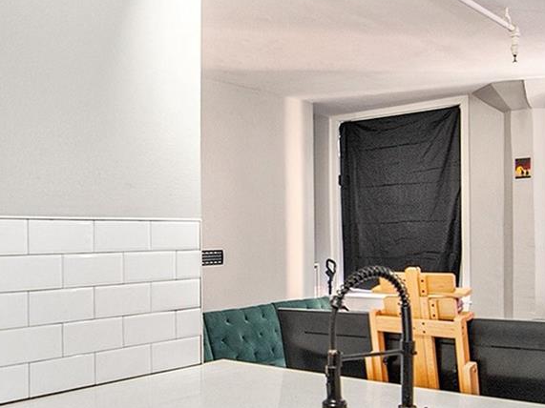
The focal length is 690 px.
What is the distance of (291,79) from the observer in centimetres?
558

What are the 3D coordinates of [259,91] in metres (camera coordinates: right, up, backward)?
(-0.14, 0.95, -6.03)

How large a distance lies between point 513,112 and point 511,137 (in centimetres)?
22

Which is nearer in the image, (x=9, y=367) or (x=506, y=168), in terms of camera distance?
(x=9, y=367)

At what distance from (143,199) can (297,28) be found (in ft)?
7.08

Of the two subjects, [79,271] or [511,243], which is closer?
[79,271]

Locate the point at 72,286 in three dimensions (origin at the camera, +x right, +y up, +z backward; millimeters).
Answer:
(-612, -253, -2044)

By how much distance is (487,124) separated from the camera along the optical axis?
6.44 meters

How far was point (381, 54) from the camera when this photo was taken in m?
4.85

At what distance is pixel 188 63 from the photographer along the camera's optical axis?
8.02 ft

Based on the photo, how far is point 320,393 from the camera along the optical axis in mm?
1997

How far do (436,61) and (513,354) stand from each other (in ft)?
9.99

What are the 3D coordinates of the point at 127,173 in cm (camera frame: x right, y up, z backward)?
(-48, 9, -224)

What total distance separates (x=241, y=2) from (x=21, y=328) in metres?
2.30

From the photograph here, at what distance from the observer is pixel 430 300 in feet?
8.58

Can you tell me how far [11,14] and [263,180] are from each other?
421 cm

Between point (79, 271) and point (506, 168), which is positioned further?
point (506, 168)

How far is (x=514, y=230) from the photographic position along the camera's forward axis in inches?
247

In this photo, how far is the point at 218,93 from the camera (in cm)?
566

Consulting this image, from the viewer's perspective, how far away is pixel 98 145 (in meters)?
2.15

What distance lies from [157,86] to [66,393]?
1.05 metres
